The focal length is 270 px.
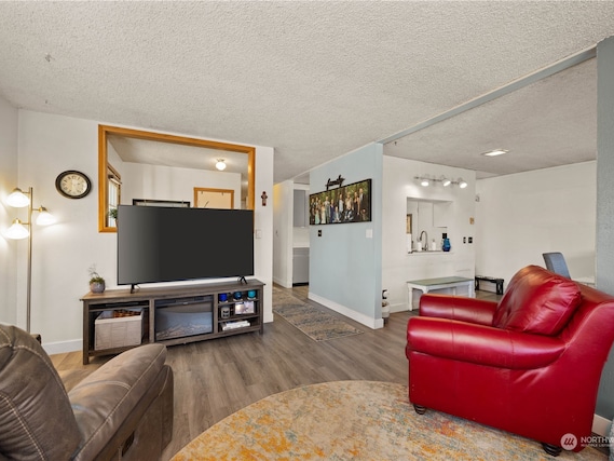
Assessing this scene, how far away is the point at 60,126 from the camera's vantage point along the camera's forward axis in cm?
260

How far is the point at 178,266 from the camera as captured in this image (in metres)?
2.88

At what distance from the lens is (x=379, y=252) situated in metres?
3.54

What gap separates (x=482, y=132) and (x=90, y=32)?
371 centimetres

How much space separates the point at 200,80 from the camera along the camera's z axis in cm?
203

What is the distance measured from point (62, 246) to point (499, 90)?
4.24 m

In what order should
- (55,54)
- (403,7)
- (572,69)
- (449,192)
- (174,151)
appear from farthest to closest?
(449,192) → (174,151) → (572,69) → (55,54) → (403,7)

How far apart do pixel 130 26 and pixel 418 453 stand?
287cm

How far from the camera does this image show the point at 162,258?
2.80m

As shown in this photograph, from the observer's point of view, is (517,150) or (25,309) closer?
(25,309)

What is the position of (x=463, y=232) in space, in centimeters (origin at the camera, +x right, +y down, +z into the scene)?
(282, 4, 502)

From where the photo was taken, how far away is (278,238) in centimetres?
637

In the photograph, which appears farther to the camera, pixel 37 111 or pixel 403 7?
pixel 37 111

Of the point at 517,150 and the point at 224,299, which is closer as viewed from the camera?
the point at 224,299

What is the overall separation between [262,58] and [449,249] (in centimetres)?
443

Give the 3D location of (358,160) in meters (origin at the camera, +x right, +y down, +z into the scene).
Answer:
(0.72, -1.00, 3.86)

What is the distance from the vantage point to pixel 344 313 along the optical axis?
403 cm

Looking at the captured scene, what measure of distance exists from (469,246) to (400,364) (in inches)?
138

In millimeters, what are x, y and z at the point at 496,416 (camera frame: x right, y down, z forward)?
(1062, 1043, 1563)

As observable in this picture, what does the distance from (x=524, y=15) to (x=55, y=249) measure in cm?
406

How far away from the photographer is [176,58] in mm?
1778

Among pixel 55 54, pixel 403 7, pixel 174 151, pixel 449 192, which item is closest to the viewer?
pixel 403 7

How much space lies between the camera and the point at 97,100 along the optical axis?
2313mm
